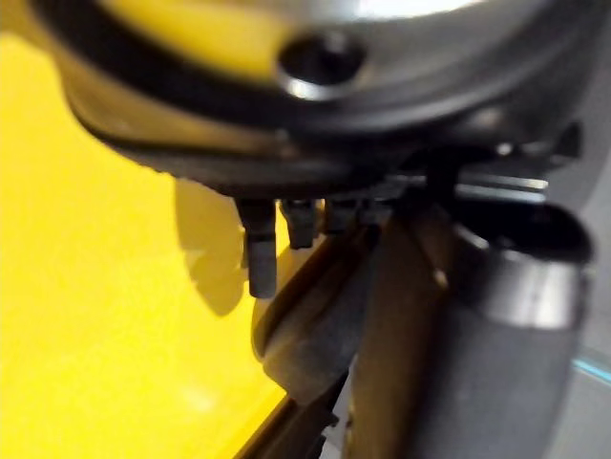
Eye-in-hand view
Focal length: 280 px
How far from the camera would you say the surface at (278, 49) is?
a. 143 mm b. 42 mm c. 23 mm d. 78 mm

b

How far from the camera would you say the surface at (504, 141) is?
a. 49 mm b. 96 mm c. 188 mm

a

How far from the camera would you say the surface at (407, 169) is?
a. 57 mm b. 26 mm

a

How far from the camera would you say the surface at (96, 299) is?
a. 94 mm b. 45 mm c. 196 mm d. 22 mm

a

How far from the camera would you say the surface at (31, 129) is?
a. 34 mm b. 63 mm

b

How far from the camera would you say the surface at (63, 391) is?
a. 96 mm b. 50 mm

a

